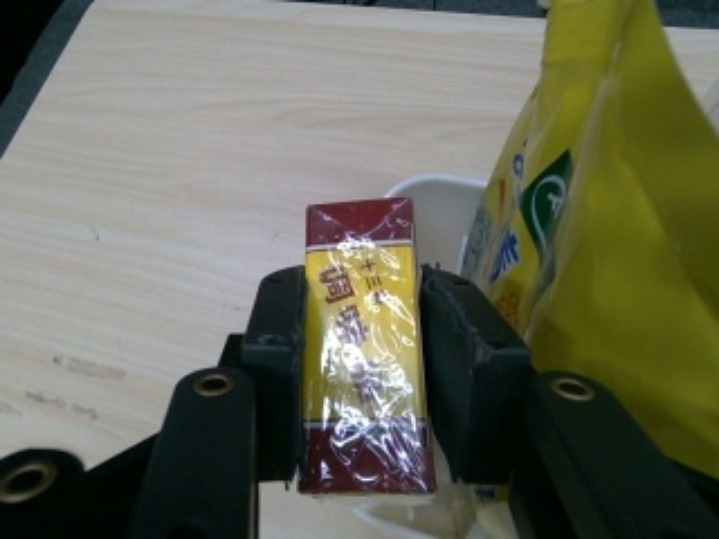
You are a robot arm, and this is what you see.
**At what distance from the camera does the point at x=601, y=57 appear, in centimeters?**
about 9.2 centimeters

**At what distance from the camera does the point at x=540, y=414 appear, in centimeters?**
about 6.5 centimeters

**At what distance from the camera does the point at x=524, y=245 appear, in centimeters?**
about 9.4 centimeters

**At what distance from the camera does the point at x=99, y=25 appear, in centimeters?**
about 39.4 centimeters

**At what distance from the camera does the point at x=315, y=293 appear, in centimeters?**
about 9.6 centimeters

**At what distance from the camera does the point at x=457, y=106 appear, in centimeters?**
about 33.7 centimeters

